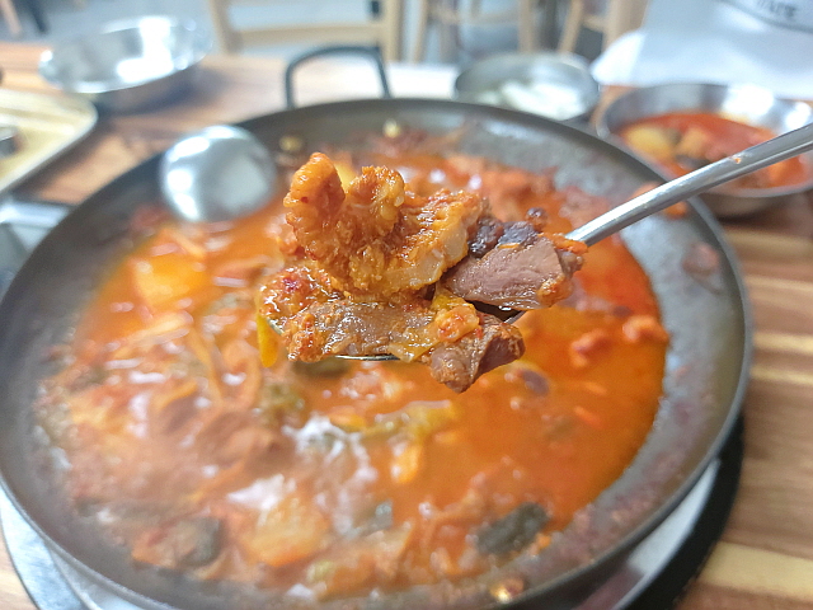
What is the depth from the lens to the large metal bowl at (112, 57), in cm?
55.4
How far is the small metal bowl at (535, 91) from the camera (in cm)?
46.2
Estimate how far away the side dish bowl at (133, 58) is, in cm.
55.4
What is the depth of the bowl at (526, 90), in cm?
46.2
